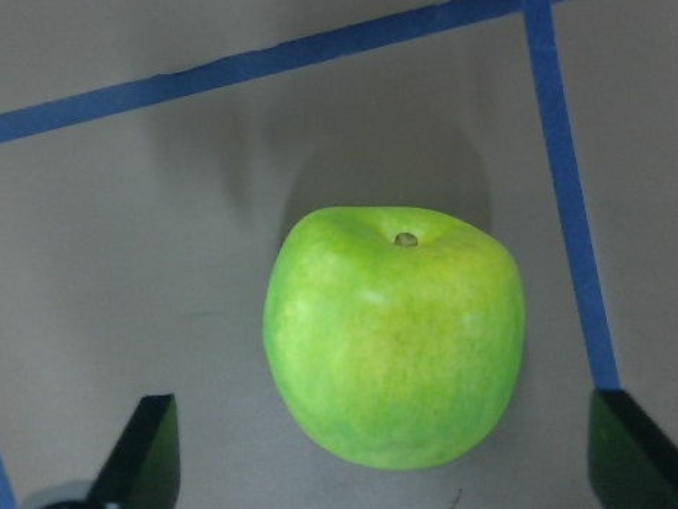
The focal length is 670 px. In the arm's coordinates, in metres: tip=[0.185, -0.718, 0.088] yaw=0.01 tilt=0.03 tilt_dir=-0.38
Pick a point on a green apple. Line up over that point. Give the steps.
Green apple: pixel (393, 333)
Where the gripper would land: (371, 369)
Gap right in the picture ≈ 0.007 m
Gap up in the picture ≈ 0.009 m
Picture right, in the arm's axes = (cos(yaw), sin(yaw)) = (cos(0.01), sin(0.01)) = (1.000, 0.010)
Picture up, in the arm's axes = (-sin(yaw), cos(yaw)) = (-0.010, 1.000)
Move = gap right × picture right + gap up × picture up = 0.007 × (1.000, 0.010) + 0.009 × (-0.010, 1.000) = (0.007, 0.009) m
New position = tip + move = (0.185, -0.718) + (0.007, 0.009) = (0.192, -0.709) m
Distance to move = √(0.007² + 0.009²) = 0.011 m
Already lined up (within 0.02 m)? 0.011 < 0.02, so yes
